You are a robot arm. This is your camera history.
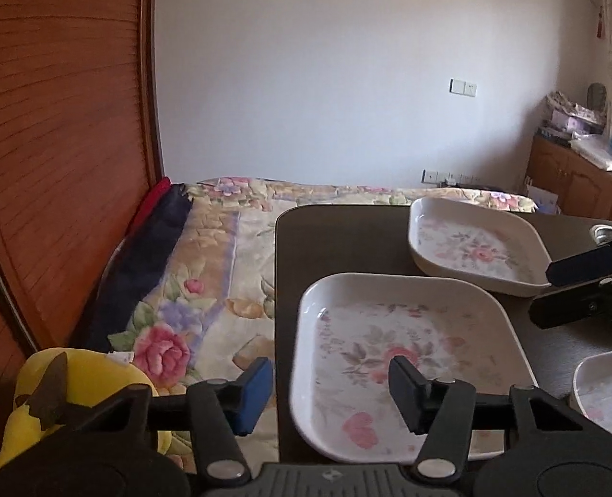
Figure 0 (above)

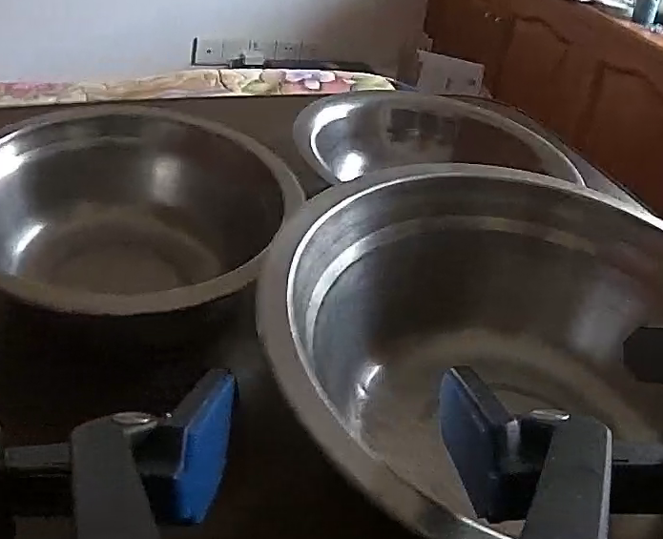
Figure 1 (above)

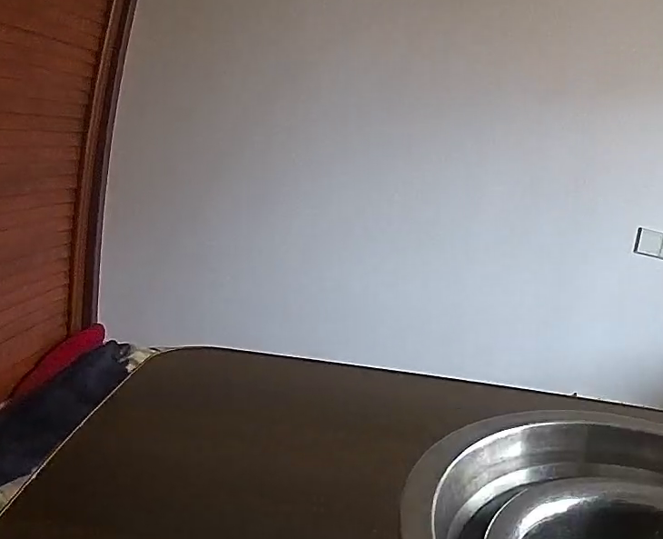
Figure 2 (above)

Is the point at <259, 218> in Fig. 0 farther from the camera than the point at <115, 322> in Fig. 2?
No.
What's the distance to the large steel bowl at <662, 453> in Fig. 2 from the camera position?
0.19 m.
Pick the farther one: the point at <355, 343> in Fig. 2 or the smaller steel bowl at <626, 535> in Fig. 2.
The point at <355, 343> in Fig. 2.
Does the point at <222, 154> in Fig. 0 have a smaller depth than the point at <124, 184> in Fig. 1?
No.
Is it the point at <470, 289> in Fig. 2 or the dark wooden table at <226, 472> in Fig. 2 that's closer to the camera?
The dark wooden table at <226, 472> in Fig. 2.
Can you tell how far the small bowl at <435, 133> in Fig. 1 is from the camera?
0.33 m.
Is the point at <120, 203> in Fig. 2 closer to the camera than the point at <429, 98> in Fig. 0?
No.
